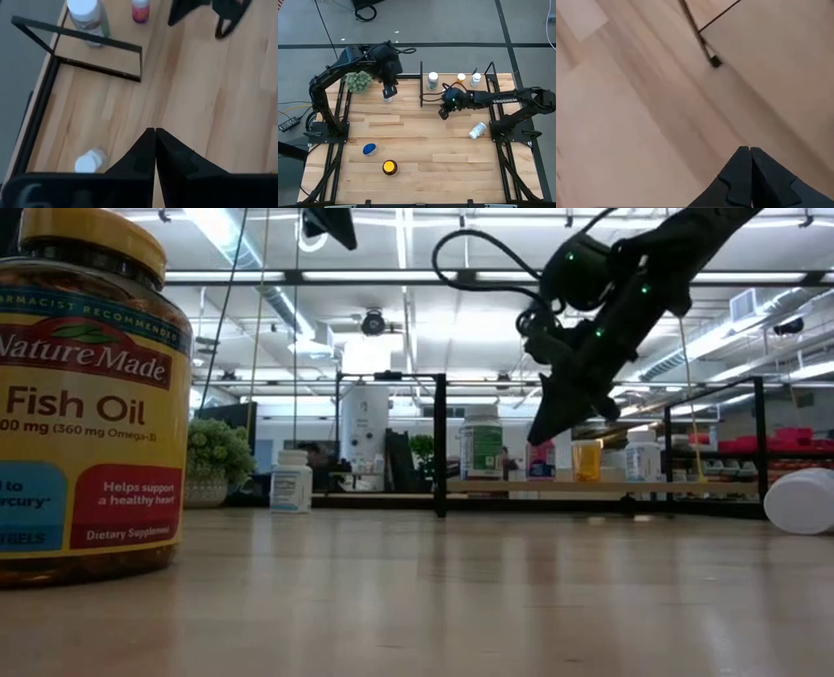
How far back from the lens is the shelf board near x=805, y=61? Reply in plain English. The picture puts the shelf board near x=805, y=61 at a depth of 158 mm.
Distance from the surface at x=725, y=36 to the shelf board near x=805, y=61? Reply in plain English. The distance from the shelf board near x=805, y=61 to the surface at x=725, y=36 is 62 mm.
ok so the surface at x=818, y=6 and the surface at x=674, y=156, which one is further away from the camera in this shot
Reply in plain English. Between the surface at x=818, y=6 and the surface at x=674, y=156, the more distant from the lens is the surface at x=674, y=156.
Give me the range from the camera to the surface at x=619, y=97. Reply in plain English. The distance from the camera to the surface at x=619, y=97 is 251 mm.
